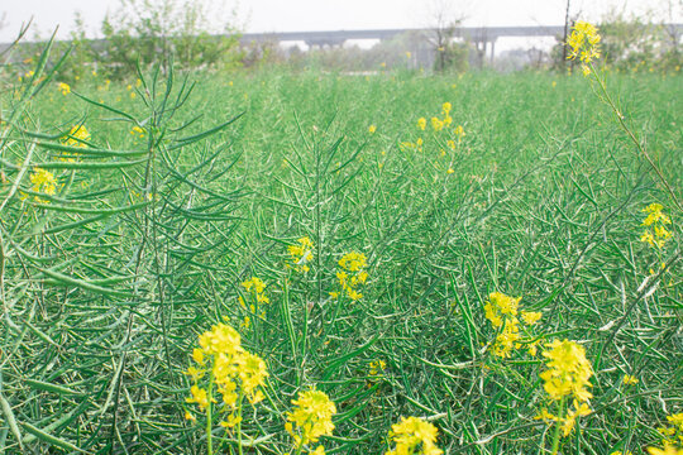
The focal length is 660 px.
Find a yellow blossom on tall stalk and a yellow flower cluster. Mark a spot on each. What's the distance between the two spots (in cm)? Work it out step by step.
Yellow blossom on tall stalk: pixel (566, 384), depth ≈ 53.8 cm
Yellow flower cluster: pixel (225, 372), depth ≈ 52.3 cm
Gap across the image ≈ 27.7 cm
Depth gap = 53.8 - 52.3 = 1.5 cm
Straight-line distance = sqrt(gap across the image^2 + depth gap^2) = sqrt(27.7^2 + 1.5^2) = 27.7 cm
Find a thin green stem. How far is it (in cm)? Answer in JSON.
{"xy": [631, 134], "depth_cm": 89.7}
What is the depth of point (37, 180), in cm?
71.4
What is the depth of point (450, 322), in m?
0.876
